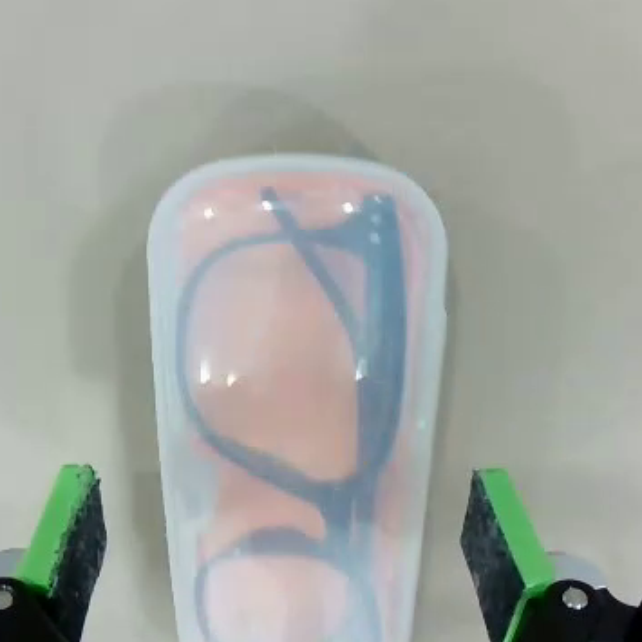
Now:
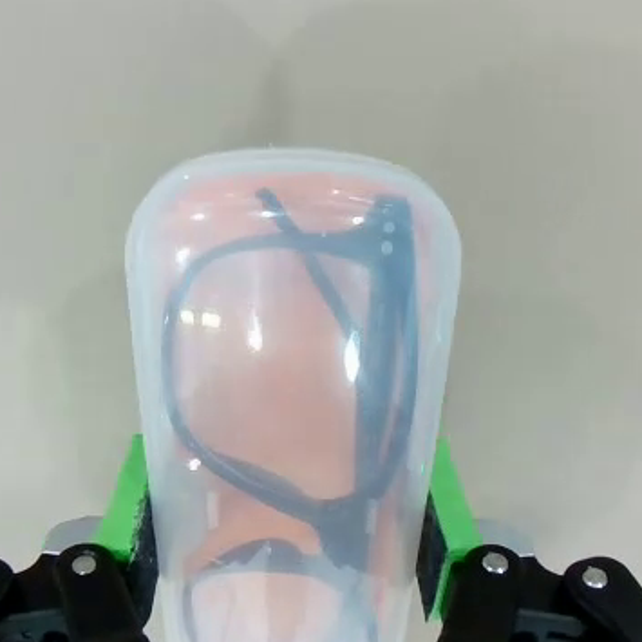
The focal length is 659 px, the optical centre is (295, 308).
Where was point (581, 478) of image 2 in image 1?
[613, 511]
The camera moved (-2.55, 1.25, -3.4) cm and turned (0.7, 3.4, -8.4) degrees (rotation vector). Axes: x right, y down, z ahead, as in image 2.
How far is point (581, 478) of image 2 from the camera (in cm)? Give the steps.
In image 1: (613, 511)
Lens distortion: too large to triangulate
Depth by eye ≈ 19.5 cm
